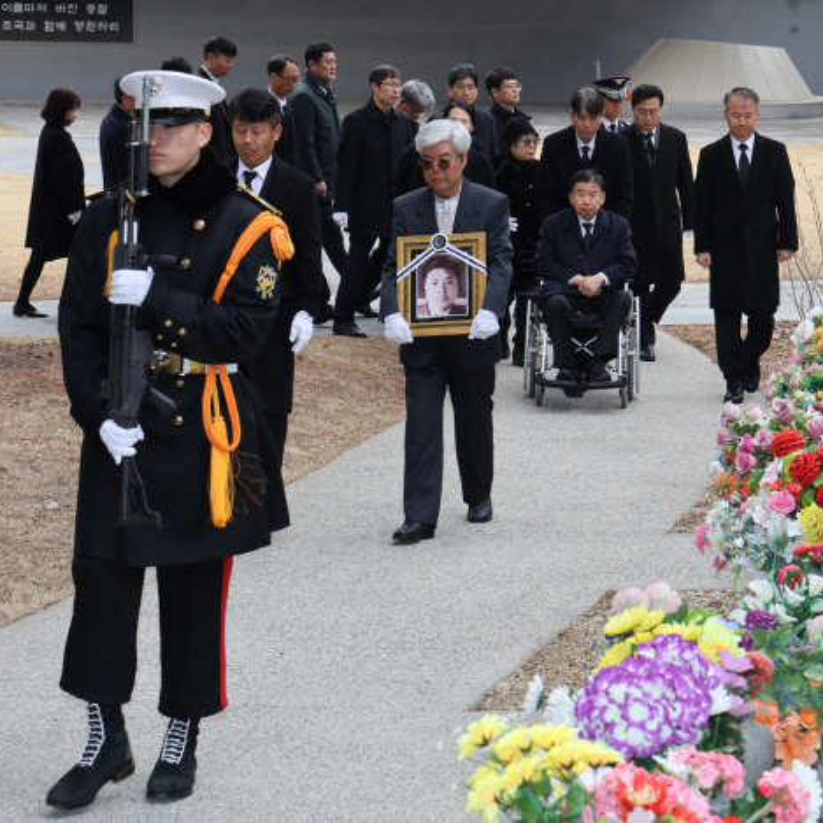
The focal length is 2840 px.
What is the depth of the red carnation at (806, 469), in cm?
822.7
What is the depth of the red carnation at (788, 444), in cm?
871.5
